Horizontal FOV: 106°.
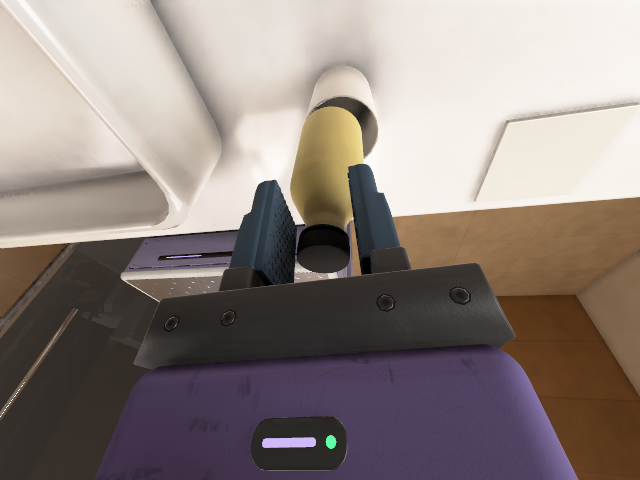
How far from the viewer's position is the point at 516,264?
6.887 ft

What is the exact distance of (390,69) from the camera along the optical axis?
25.9 centimetres

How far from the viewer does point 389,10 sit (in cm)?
22.3

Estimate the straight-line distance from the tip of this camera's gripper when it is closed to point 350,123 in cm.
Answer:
8.7

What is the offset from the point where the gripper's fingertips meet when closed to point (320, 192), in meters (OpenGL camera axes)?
(0.001, 0.007, -0.012)

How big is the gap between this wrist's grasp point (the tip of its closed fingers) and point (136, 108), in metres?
0.192

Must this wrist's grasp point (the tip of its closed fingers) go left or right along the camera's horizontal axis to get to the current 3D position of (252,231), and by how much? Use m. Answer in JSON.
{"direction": "left", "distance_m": 0.026}

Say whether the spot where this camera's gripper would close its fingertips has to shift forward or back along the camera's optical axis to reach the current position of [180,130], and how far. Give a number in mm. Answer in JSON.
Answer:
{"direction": "forward", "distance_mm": 121}

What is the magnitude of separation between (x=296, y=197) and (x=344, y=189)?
0.031 m

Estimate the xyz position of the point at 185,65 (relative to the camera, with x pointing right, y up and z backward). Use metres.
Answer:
(-0.148, 0.193, -0.267)

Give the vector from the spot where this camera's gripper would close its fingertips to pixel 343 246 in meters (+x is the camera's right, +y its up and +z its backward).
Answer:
(0.013, -0.024, 0.003)

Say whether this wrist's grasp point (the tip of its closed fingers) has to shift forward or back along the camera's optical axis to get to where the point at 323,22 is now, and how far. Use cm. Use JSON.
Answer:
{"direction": "forward", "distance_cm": 10.2}

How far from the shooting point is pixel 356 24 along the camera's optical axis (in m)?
0.232

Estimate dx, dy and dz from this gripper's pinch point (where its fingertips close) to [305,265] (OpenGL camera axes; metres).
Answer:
(-0.008, -0.035, -0.008)

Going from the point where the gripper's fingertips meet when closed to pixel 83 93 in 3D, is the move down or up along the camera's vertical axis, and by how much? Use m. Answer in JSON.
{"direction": "up", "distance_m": 0.083}

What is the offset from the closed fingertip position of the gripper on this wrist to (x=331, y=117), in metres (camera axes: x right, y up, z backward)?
(0.009, 0.069, -0.048)

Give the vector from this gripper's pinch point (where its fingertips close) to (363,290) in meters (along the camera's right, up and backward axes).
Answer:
(0.012, -0.034, 0.065)

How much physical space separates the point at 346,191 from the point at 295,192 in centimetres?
3.3

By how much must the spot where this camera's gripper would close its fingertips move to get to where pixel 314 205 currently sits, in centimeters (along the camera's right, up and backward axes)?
(-0.3, -0.1, -1.2)

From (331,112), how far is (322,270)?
0.399 feet
